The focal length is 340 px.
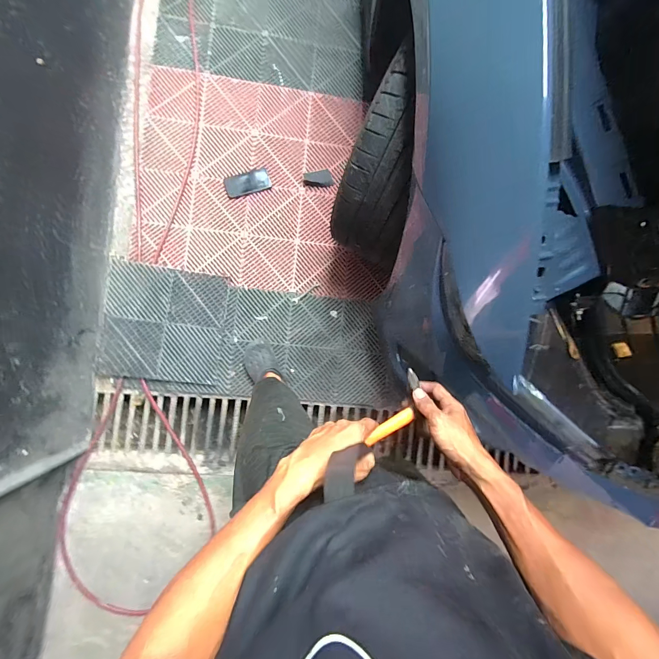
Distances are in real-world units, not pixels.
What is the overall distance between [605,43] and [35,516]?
1849 millimetres

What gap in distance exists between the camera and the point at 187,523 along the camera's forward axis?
3.945 ft

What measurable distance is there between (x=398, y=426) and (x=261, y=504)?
24.1 centimetres

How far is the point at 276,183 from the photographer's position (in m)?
1.325

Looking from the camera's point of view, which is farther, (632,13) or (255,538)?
(632,13)

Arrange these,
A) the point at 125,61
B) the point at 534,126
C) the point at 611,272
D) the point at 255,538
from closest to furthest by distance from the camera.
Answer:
the point at 255,538, the point at 534,126, the point at 611,272, the point at 125,61

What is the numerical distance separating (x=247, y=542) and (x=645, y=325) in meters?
0.709

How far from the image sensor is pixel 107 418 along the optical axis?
4.064ft

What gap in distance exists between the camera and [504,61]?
51.3cm

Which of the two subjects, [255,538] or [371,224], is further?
[371,224]

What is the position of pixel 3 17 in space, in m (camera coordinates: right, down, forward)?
(-0.741, -0.708, 0.769)

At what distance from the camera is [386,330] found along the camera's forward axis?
108.0cm

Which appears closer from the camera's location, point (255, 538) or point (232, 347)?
point (255, 538)

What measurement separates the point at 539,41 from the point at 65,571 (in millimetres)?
1904

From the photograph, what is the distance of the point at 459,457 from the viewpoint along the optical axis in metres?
0.445

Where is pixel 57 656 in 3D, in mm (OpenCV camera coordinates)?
(-978, 1177, 1219)

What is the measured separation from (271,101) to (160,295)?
88.0 cm

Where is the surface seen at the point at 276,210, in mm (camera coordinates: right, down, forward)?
(-208, -463, 1320)

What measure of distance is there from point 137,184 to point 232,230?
38.9cm

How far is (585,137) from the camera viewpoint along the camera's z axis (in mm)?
528

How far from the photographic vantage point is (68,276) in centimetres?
103.0

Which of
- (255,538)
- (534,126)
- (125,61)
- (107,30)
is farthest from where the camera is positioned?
(125,61)

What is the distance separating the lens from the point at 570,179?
1.810 ft
